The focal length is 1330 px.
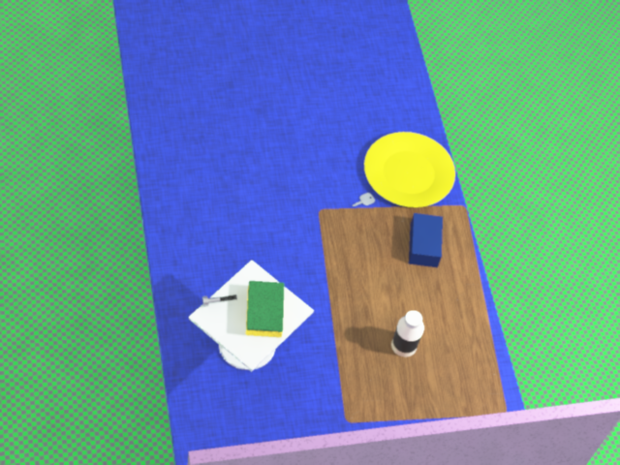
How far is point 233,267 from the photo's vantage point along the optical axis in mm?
2539

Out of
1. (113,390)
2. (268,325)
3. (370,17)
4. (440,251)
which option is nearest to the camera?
(268,325)

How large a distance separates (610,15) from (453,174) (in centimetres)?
172.4

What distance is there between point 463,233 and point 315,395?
1.552 ft

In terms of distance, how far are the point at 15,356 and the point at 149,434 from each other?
397 millimetres

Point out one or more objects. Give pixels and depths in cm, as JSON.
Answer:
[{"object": "sponge", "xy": [264, 309], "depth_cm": 233.0}, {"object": "plate", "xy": [410, 170], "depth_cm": 270.4}]

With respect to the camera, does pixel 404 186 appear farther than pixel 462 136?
No

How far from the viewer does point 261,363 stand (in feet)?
7.96

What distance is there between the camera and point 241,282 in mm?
2385

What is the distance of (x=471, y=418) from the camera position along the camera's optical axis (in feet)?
6.52

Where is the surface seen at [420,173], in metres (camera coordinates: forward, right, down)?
(2.702, 0.225, -0.119)

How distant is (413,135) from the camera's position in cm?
273.9

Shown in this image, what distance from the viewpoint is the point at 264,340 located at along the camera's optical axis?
2327 mm

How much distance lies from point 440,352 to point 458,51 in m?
1.74

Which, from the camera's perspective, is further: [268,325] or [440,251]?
[440,251]

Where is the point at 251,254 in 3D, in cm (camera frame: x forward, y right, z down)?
(256.0, -11.3, 4.2)

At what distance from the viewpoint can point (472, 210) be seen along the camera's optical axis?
3.72 meters

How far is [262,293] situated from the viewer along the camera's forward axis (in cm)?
234.7
